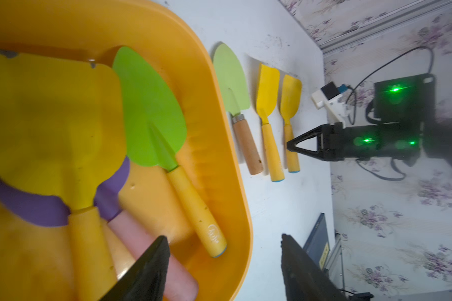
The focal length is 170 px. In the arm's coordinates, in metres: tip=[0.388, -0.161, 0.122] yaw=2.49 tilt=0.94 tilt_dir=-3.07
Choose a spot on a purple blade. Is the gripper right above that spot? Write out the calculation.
Purple blade: at (43, 210)
Spot straight below the gripper: (151, 208)
Offset right in the picture: about -0.075 m
Offset up in the picture: about 0.013 m
Picture right, in the arm's axes = (cos(yaw), sin(yaw)) = (cos(2.49), sin(2.49)) = (-0.795, 0.606)
Picture up, in the arm's axes = (-sin(yaw), cos(yaw)) = (-0.606, -0.795)
Move = offset right * picture right + offset up * picture up = -0.075 * (-0.795, 0.606) + 0.013 * (-0.606, -0.795) = (0.052, -0.056) m
New position = tip + move = (0.388, -0.161) + (0.052, -0.056) = (0.440, -0.217) m
Length of the move = sqrt(0.052^2 + (-0.056)^2) = 0.076 m
Lined up (within 0.02 m)? 0.076 >= 0.02, so no
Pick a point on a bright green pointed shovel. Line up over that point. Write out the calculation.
Bright green pointed shovel: at (155, 125)
Spot straight below the gripper: (151, 208)
Offset right in the picture: about -0.001 m
Offset up in the picture: about 0.079 m
Picture right, in the arm's axes = (cos(yaw), sin(yaw)) = (cos(2.49), sin(2.49)) = (-0.795, 0.606)
Picture up, in the arm's axes = (-sin(yaw), cos(yaw)) = (-0.606, -0.795)
Move = offset right * picture right + offset up * picture up = -0.001 * (-0.795, 0.606) + 0.079 * (-0.606, -0.795) = (-0.047, -0.063) m
New position = tip + move = (0.388, -0.161) + (-0.047, -0.063) = (0.341, -0.224) m
Length of the move = sqrt((-0.047)^2 + (-0.063)^2) = 0.079 m
Already lined up (within 0.02 m)? 0.079 >= 0.02, so no
